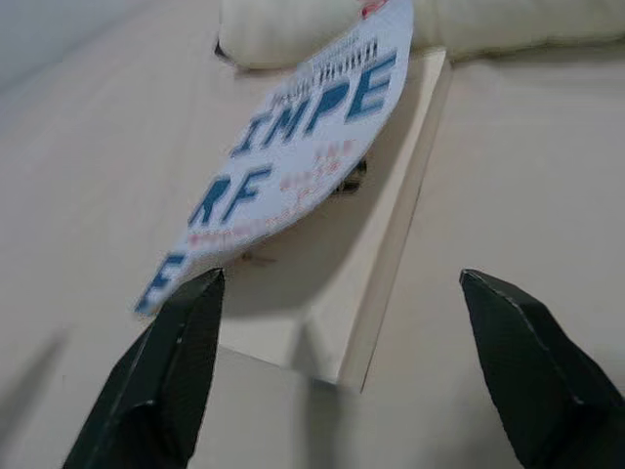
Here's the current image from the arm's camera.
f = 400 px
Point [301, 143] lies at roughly 23.1 cm from the camera.
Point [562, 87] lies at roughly 19.5 cm from the camera.
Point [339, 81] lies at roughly 24.4 cm from the camera.
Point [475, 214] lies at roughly 17.6 cm from the camera.
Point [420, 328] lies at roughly 15.9 cm from the camera.
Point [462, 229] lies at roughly 17.5 cm from the camera.
